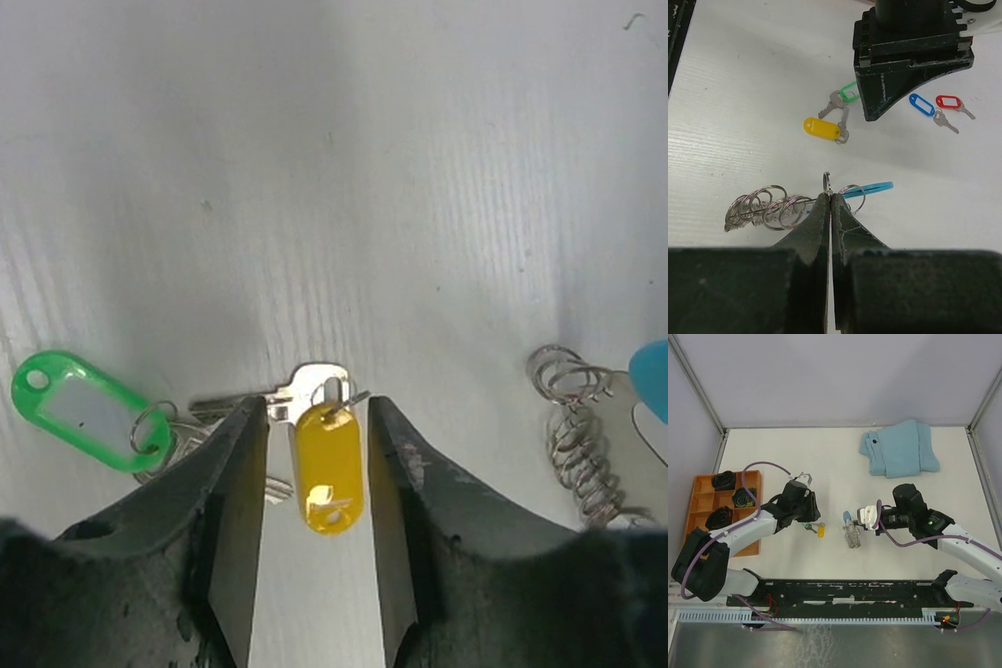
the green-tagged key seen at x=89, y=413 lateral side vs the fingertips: left
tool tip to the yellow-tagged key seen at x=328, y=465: 2.4 in
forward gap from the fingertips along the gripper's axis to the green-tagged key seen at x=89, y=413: 0.6 in
